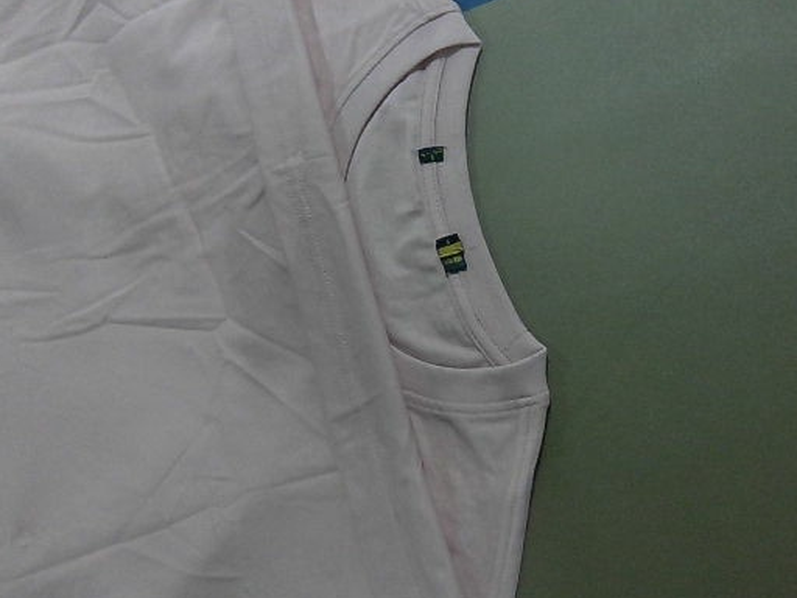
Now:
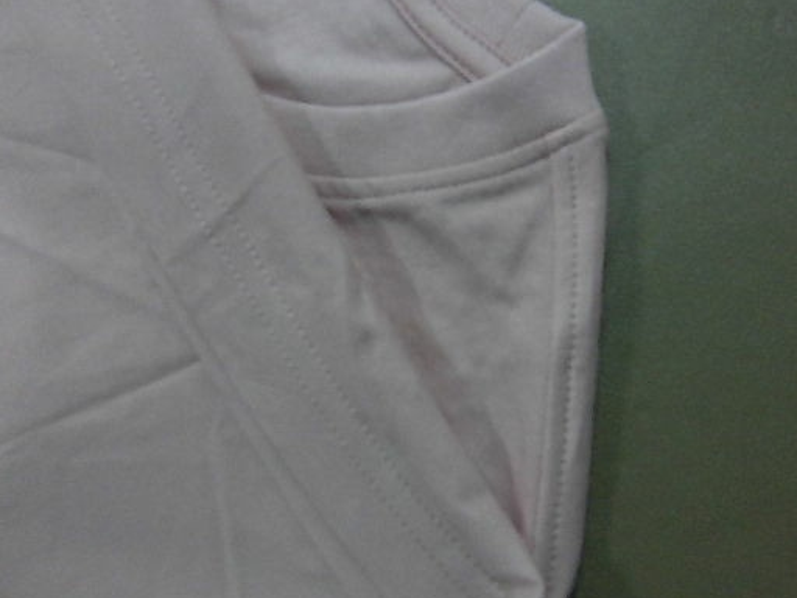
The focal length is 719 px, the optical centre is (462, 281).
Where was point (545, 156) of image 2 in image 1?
[518, 408]
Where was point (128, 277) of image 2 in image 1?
[323, 424]
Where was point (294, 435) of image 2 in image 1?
[384, 514]
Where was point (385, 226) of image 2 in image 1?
[440, 424]
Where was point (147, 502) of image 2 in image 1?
[315, 529]
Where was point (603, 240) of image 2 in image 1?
[538, 453]
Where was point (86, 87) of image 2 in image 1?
[318, 332]
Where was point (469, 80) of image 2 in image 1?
[490, 364]
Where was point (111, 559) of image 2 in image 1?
[295, 552]
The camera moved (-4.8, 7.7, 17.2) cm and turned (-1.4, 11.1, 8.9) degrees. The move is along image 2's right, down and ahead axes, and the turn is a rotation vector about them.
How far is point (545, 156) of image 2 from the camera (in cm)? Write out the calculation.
In image 1: (518, 408)
Lens distortion: small
Corrected for the turn = (518, 408) rotated by (1.4, -11.1, -8.9) degrees = (396, 391)
Parallax in y = 391 − 156 = 235 px
Pixels from centre = 391 − 281 = 110 px
Depth = (focal length × move down − pixels from centre × move ahead) / parallax = (719 × 7.7 − 110 × 17.2) / 235 = (5536.3 − 1892) / 235 = 3644.3 / 235 = 15.5 cm
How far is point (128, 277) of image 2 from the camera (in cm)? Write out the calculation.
In image 1: (323, 424)
Lens distortion: small
Corrected for the turn = (323, 424) rotated by (1.4, -11.1, -8.9) degrees = (197, 445)
Parallax in y = 445 − 277 = 168 px
Pixels from centre = 445 − 281 = 164 px
Depth = (focal length × move down − pixels from centre × move ahead) / parallax = (719 × 7.7 − 164 × 17.2) / 168 = (5536.3 − 2820.8) / 168 = 2715.5 / 168 = 16.2 cm
